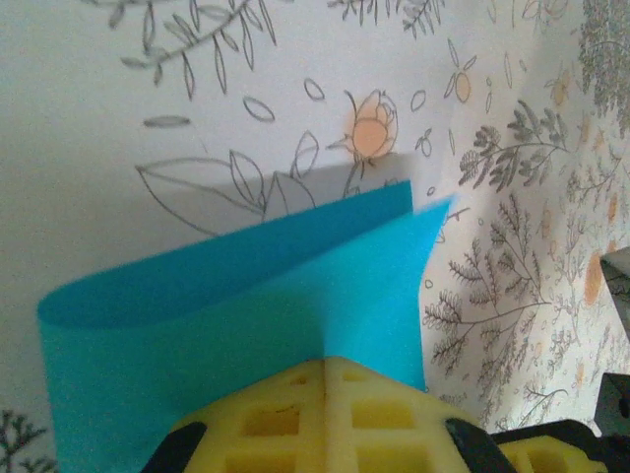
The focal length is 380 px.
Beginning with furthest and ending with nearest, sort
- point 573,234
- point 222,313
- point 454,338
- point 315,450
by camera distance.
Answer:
point 573,234 > point 454,338 > point 222,313 > point 315,450

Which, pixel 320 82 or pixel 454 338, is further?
pixel 454 338

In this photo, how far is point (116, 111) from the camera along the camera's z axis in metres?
0.060

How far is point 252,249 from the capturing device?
80 millimetres

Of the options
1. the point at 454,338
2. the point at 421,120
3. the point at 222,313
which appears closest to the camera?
the point at 222,313

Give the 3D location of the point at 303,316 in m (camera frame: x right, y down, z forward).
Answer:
(-0.003, 0.019, 0.091)

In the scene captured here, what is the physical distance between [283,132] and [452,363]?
4.21 inches

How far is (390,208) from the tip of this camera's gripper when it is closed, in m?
0.048

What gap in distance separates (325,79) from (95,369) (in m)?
0.074

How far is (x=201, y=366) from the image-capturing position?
7.5 cm

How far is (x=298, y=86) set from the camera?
8.3cm

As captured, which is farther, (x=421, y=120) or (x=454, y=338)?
(x=454, y=338)

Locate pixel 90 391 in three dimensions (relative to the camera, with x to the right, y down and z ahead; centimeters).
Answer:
(-3.7, 2.5, 6.2)

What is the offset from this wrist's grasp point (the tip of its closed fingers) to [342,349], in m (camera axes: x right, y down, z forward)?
(0.004, -0.005, 0.007)

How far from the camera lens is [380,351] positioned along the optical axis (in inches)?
4.41

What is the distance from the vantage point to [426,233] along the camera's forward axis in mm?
121

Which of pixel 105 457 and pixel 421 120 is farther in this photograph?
pixel 421 120

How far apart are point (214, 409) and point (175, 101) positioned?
0.055 metres

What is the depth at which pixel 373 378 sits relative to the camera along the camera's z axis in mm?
78

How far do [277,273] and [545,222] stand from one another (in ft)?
0.525

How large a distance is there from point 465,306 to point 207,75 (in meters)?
0.119

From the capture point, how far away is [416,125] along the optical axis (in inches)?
4.39

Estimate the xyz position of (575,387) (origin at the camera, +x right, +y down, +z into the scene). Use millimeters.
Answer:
(174, 102, 257)

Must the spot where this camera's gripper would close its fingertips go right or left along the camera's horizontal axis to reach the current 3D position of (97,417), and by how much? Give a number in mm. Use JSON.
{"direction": "left", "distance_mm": 39}

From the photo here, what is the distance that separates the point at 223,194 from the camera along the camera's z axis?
0.243ft

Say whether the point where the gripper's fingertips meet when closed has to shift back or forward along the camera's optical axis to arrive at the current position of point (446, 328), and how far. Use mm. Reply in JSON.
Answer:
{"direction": "forward", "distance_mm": 41}

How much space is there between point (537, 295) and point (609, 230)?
5.21 inches
